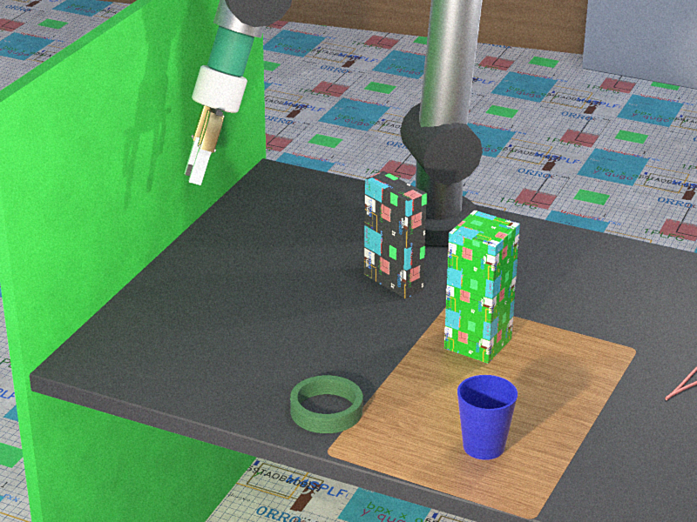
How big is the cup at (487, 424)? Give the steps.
Physical span ≈ 10.4 cm
Endpoints: (487, 375), (487, 458)
Span in pixels = 458 - 375 = 83 px
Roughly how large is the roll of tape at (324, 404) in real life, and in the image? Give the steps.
Physical span ≈ 9.2 cm
Endpoints: (290, 404), (362, 404)
Span in pixels = 362 - 290 = 72 px
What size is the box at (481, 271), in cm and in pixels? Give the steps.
Physical span ≈ 20.0 cm
Endpoints: (475, 358), (485, 214)
Span in pixels = √((485 - 475)² + (358 - 214)²) = 144 px
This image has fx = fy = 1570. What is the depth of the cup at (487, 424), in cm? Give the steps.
Depth = focal length × physical span / span in pixels = 1570 × 10.4 / 83 = 196.7 cm
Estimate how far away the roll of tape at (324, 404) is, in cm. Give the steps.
Depth = focal length × physical span / span in pixels = 1570 × 9.2 / 72 = 200.6 cm
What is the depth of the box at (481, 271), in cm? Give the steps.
Depth = focal length × physical span / span in pixels = 1570 × 20.0 / 144 = 218.1 cm
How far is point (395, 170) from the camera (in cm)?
389.6
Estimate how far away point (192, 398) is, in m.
2.068
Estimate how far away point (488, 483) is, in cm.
191.9
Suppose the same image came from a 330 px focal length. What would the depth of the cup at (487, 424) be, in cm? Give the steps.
Depth = focal length × physical span / span in pixels = 330 × 10.4 / 83 = 41.3 cm
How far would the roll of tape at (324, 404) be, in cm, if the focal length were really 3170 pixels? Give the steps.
Depth = focal length × physical span / span in pixels = 3170 × 9.2 / 72 = 405.1 cm
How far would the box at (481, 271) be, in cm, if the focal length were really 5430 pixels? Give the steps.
Depth = focal length × physical span / span in pixels = 5430 × 20.0 / 144 = 754.2 cm
